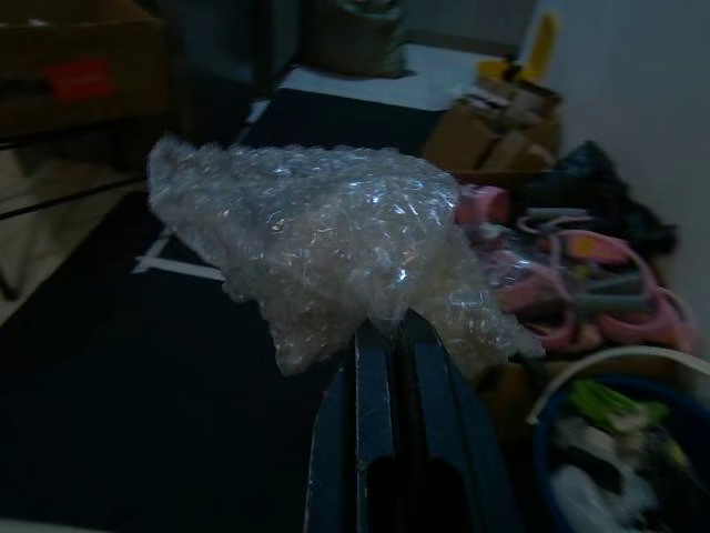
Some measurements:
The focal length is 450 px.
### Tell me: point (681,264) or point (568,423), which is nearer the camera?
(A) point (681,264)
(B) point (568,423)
B

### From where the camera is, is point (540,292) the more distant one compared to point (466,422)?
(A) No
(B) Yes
B

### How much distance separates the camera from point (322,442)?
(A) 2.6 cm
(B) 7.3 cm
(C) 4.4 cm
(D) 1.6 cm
B

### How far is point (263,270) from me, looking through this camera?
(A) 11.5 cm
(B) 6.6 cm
A

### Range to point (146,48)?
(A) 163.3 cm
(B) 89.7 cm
B

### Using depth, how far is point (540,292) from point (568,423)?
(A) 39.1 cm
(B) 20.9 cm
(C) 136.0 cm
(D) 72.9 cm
B

